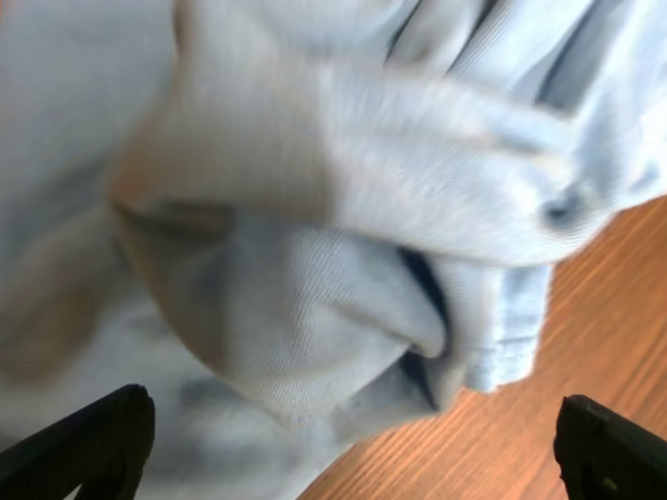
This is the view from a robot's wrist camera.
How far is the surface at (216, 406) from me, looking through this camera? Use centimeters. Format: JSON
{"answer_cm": 16.4}

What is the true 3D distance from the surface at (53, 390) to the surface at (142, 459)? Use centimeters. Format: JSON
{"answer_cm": 7.2}

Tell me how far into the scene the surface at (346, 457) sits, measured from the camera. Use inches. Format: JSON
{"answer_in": 7.3}

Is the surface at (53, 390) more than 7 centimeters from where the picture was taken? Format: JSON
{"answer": true}

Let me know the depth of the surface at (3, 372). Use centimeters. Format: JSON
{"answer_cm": 14.2}

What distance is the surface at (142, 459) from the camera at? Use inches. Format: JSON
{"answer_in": 3.7}

